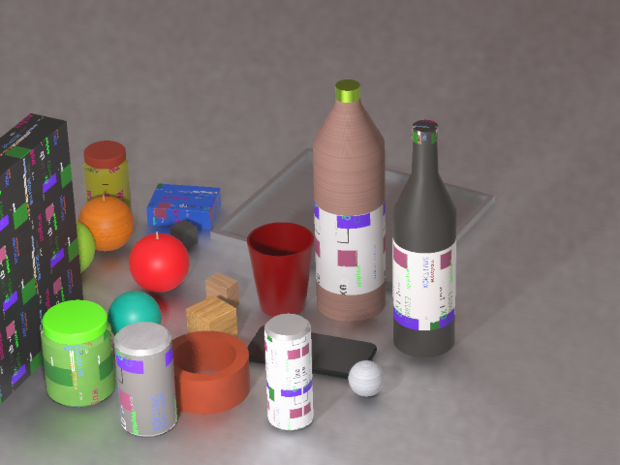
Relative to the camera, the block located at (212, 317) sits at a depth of 2.57 metres.
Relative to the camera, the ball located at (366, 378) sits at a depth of 2.47 metres.
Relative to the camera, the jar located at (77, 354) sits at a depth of 2.45 metres.
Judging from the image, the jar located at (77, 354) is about 0.13 metres long.
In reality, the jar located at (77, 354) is 0.08 metres wide.
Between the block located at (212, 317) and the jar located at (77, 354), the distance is 0.20 metres.
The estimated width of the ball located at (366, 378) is 0.04 metres.
